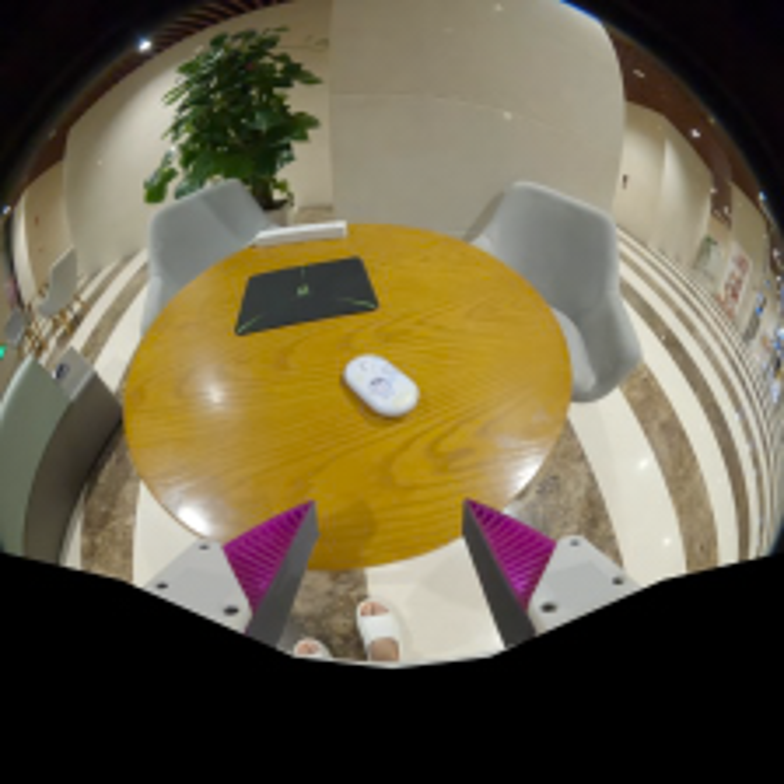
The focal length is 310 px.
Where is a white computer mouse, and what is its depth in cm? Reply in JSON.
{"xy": [379, 386], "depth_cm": 36.3}
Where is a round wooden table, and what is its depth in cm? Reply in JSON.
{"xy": [246, 421], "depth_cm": 35.4}
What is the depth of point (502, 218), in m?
1.015
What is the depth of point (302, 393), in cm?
38.4
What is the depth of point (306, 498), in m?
0.299
